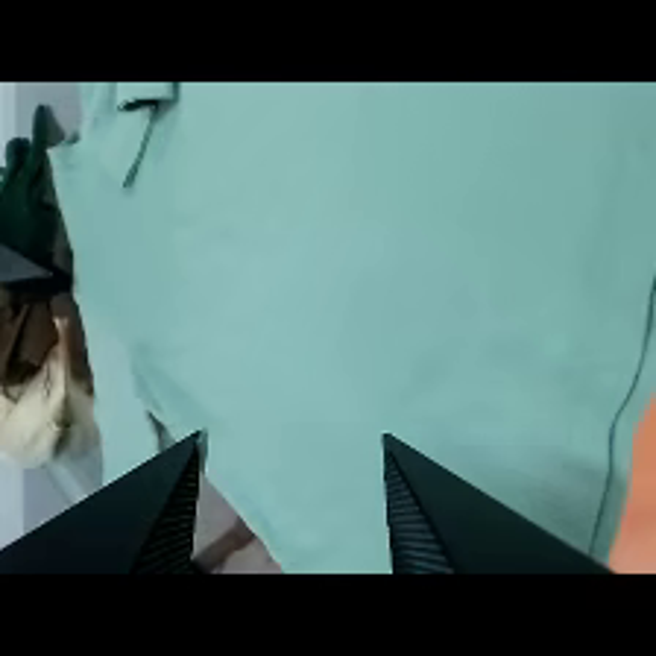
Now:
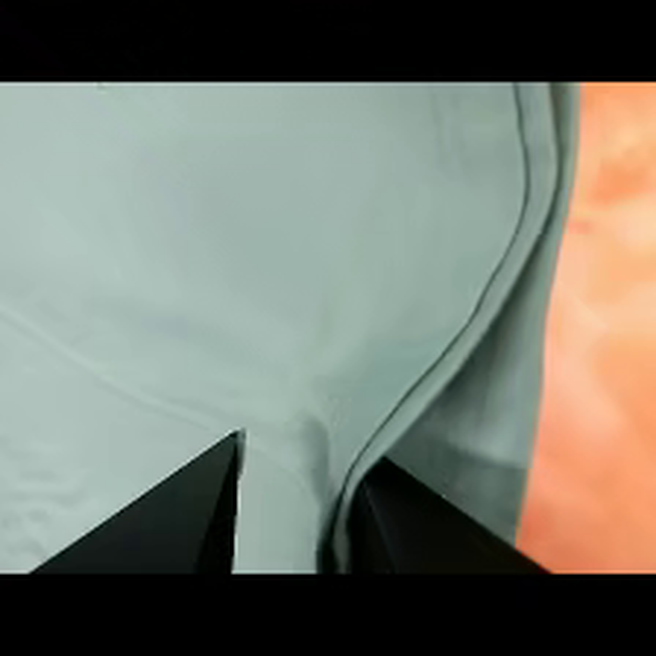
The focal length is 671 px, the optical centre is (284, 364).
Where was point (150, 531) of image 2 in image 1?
on the gripper
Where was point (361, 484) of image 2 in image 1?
on the gripper
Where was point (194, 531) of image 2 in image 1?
on the gripper
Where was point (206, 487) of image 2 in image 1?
on the gripper
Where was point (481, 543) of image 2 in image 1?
on the gripper
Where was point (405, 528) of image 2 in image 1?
on the gripper
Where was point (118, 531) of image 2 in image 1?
on the gripper
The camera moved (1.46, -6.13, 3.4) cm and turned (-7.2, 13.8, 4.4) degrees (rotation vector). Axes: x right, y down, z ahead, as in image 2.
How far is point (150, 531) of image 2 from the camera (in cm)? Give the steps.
In image 1: it moves with the camera, so can't triangulate
Estimated depth ≈ 11.1 cm
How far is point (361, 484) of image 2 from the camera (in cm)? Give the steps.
In image 1: it moves with the camera, so can't triangulate
Estimated depth ≈ 14.0 cm
